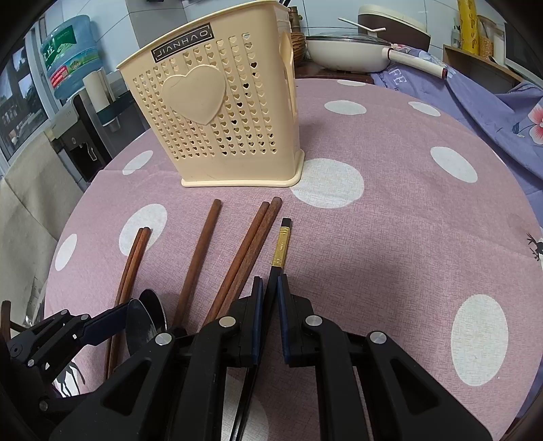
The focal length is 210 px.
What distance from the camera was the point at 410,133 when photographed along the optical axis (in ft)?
0.709

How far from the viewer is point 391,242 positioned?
0.132 m

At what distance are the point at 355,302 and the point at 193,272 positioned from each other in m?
0.113

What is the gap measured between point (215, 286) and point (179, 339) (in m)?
0.067

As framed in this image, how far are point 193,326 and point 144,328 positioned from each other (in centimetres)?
3.4

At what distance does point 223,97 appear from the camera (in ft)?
0.405

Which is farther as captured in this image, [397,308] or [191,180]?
[191,180]

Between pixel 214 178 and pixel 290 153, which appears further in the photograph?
pixel 214 178

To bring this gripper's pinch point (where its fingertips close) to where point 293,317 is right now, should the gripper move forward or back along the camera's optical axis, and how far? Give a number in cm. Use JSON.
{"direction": "back", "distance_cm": 4.6}

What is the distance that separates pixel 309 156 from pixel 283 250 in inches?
4.57

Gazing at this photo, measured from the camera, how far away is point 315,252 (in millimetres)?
140

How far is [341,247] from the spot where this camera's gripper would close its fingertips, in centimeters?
5.3

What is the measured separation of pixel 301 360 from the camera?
6.5 centimetres

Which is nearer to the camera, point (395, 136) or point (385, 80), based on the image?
point (395, 136)

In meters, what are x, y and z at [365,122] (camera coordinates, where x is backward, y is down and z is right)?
(-0.244, -0.149, 0.132)

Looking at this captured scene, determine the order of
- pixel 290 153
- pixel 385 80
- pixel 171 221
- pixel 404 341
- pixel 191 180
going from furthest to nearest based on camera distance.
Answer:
pixel 385 80, pixel 191 180, pixel 171 221, pixel 290 153, pixel 404 341

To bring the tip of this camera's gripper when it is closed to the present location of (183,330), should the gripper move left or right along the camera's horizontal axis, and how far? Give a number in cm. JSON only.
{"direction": "left", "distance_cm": 5.5}

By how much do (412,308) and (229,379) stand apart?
0.390 ft

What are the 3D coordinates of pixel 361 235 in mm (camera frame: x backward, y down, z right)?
(-141, 5, 65)

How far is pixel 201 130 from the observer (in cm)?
15.2

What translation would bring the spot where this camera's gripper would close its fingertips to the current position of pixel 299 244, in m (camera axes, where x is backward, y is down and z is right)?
(-0.017, -0.025, 0.019)

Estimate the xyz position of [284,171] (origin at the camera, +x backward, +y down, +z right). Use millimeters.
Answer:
(-175, -49, 12)

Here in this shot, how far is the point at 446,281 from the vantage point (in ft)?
0.339

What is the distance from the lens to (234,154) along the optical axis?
169 mm

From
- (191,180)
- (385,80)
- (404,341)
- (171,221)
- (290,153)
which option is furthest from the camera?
(385,80)

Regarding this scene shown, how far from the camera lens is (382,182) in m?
0.169
